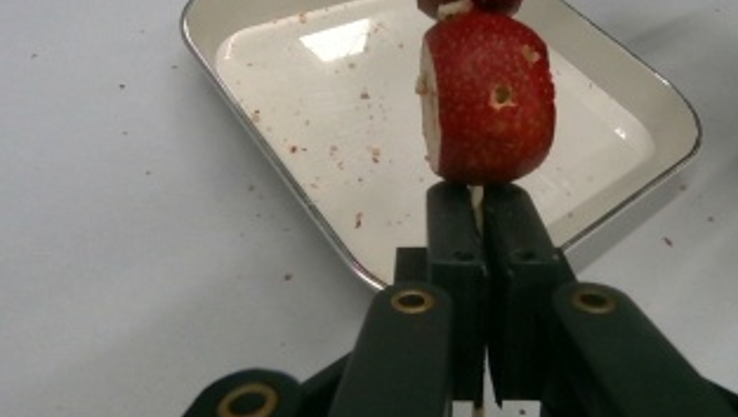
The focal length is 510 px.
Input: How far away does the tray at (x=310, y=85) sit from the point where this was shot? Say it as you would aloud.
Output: seven inches
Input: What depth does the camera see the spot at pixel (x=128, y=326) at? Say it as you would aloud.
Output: five inches
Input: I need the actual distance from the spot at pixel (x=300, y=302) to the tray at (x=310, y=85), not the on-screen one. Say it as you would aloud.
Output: three inches
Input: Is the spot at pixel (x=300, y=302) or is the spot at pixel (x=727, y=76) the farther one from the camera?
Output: the spot at pixel (x=727, y=76)
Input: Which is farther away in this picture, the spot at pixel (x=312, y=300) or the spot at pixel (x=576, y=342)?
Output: the spot at pixel (x=312, y=300)
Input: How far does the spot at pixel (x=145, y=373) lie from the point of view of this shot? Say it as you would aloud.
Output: five inches
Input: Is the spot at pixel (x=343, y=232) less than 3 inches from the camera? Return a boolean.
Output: false
